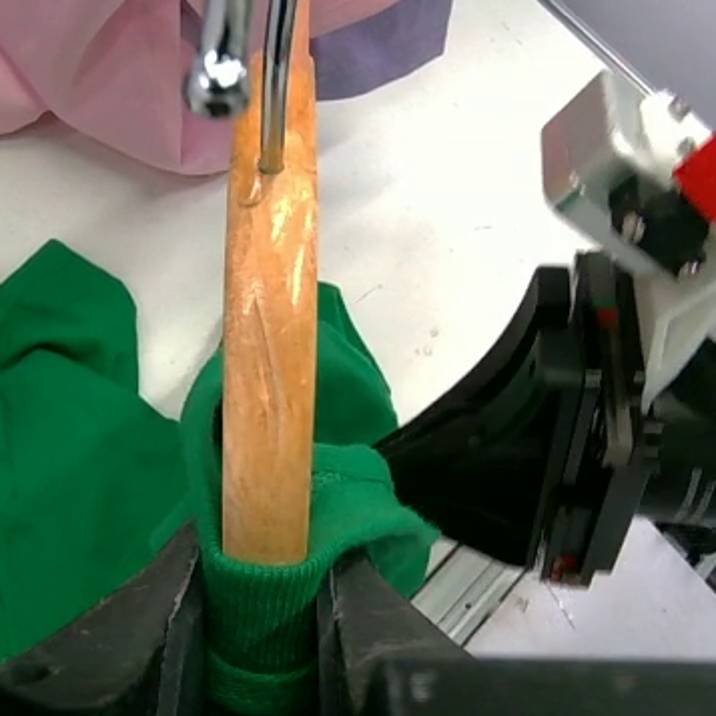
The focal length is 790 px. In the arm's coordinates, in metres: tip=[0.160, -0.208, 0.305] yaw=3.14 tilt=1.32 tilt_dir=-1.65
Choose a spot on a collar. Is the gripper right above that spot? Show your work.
Collar: pixel (263, 616)
Going straight down, the gripper lands at: (139, 695)
Error right in the picture ≈ -0.011 m (measured in the arm's xy plane; from this camera angle, the point appears right of the landing spot)
Error up in the picture ≈ -0.025 m (measured in the arm's xy plane; from this camera angle, the point appears above the landing spot)
Picture right, in the arm's axes = (cos(yaw), sin(yaw)) = (cos(3.14), sin(3.14)) = (-1.000, 0.002)
Picture up, in the arm's axes = (-sin(yaw), cos(yaw)) = (-0.002, -1.000)
Move = error right · picture right + error up · picture up = -0.011 · (-1.000, 0.002) + (-0.025) · (-0.002, -1.000) = (0.011, 0.025) m
New position = tip + move = (0.160, -0.208) + (0.011, 0.025) = (0.171, -0.183) m
Distance to move = √(0.011² + 0.025²) = 0.027 m
Lined up (within 0.02 m)? 0.027 ≥ 0.02, so no
